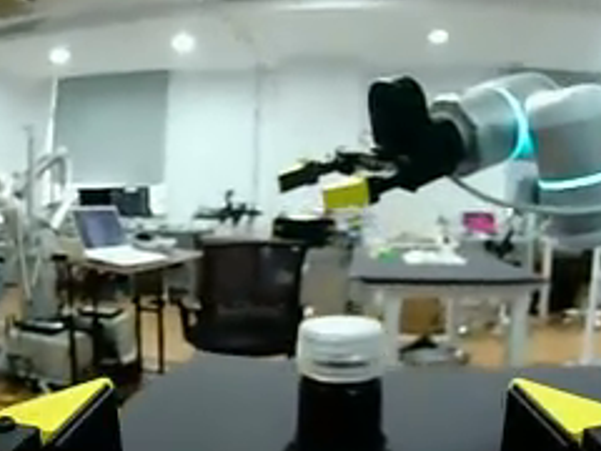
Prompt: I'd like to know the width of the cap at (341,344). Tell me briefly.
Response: I'd estimate 0.038 meters.

